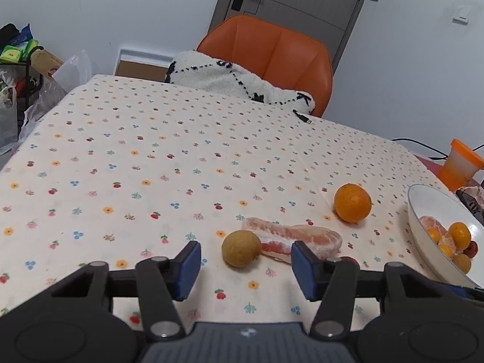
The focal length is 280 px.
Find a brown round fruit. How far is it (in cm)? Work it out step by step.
Position in the image: (241, 247)
Endpoints: (221, 249), (261, 249)
Apparent size = 261 - 221 = 40 px
Real size: about 2.7 cm
Depth = focal length * real size / apparent size = 280 * 2.7 / 40 = 18.9 cm
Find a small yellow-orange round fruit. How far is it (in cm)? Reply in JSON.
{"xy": [351, 199], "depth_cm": 26.6}
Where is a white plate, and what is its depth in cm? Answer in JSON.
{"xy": [433, 207], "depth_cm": 34.6}
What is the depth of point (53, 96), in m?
1.239
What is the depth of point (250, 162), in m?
0.320
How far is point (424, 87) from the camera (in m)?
1.058
